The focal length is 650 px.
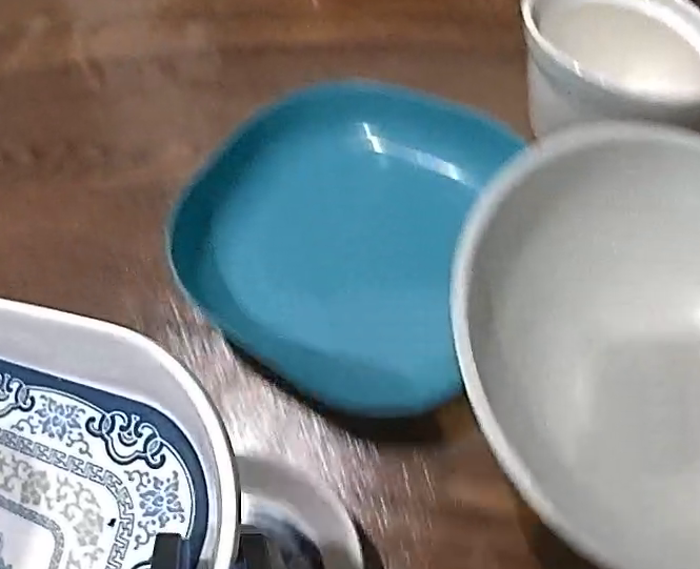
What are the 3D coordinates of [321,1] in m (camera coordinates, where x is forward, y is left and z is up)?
(0.356, 0.009, 0.166)

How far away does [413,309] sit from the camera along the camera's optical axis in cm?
23.2

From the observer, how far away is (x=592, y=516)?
166 millimetres

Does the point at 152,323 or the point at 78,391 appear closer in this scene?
the point at 78,391

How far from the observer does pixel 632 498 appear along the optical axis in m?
0.189

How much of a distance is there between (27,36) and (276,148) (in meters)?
0.251

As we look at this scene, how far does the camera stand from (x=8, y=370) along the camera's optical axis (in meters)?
0.148

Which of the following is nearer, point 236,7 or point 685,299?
point 685,299

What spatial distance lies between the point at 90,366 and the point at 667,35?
25.5 centimetres

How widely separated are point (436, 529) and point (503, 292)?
2.98 inches

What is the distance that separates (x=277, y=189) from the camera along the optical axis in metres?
0.266

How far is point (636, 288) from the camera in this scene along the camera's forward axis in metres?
0.212

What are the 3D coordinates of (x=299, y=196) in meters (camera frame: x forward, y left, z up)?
(0.265, 0.020, 0.036)

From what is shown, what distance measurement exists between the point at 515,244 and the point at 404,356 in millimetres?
57

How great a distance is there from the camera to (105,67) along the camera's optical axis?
0.349m

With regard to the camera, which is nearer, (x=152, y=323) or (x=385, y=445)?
(x=385, y=445)

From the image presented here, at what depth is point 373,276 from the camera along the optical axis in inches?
9.58
